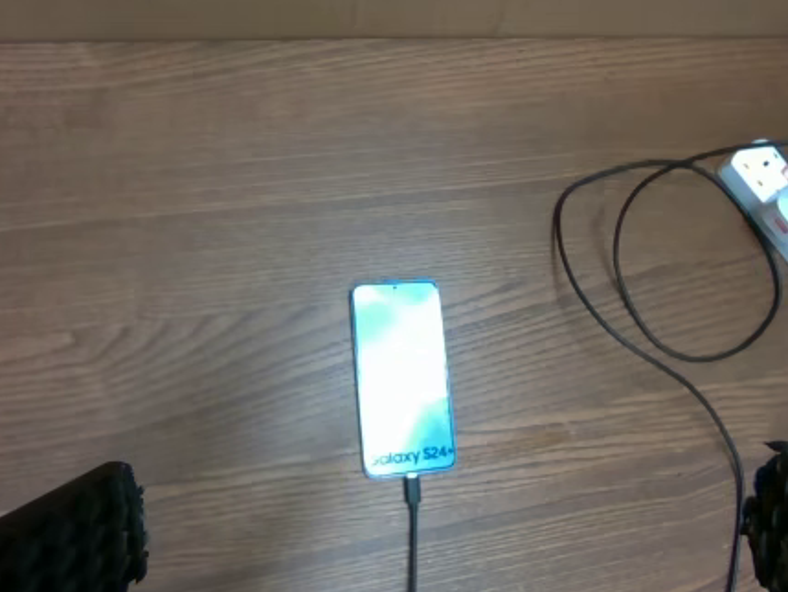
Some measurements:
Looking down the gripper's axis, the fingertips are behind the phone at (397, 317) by 37.2 centimeters.
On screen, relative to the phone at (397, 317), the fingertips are lower.
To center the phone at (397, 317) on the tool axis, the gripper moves 2.7 centimeters to the left and 17.6 centimeters down.
